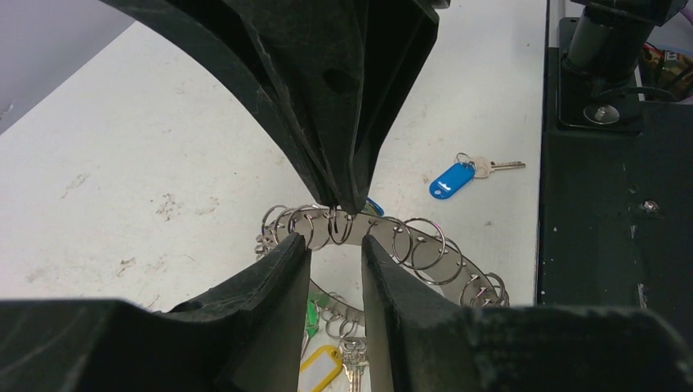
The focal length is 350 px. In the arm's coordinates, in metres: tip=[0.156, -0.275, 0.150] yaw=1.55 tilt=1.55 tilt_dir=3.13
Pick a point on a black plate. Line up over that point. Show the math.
Black plate: at (614, 245)
Spot straight below the gripper: (332, 240)
Error right in the picture ≈ 0.194 m
Error up in the picture ≈ 0.063 m
Picture right, in the arm's axes = (cos(yaw), sin(yaw)) = (cos(1.55), sin(1.55)) = (0.021, 1.000)
Picture up, in the arm's axes = (-sin(yaw), cos(yaw)) = (-1.000, 0.021)
Move = error right × picture right + error up × picture up = 0.194 × (0.021, 1.000) + 0.063 × (-1.000, 0.021) = (-0.059, 0.195) m
Goal = tip + move = (0.156, -0.275) + (-0.059, 0.195) = (0.097, -0.080) m
Length of the move = √((-0.059)² + 0.195²) = 0.204 m
Lined up already (within 0.02 m)? 0.204 ≥ 0.02, so no
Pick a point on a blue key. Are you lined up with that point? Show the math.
Blue key: at (451, 180)
Spot straight below the gripper: (332, 240)
Error right in the picture ≈ 0.083 m
Error up in the picture ≈ 0.138 m
Picture right, in the arm's axes = (cos(yaw), sin(yaw)) = (cos(1.55), sin(1.55)) = (0.021, 1.000)
Picture up, in the arm's axes = (-sin(yaw), cos(yaw)) = (-1.000, 0.021)
Move = error right × picture right + error up × picture up = 0.083 × (0.021, 1.000) + 0.138 × (-1.000, 0.021) = (-0.136, 0.086) m
Goal = tip + move = (0.156, -0.275) + (-0.136, 0.086) = (0.020, -0.189) m
Length of the move = √((-0.136)² + 0.086²) = 0.161 m
Lined up (within 0.02 m)? 0.161 ≥ 0.02, so no
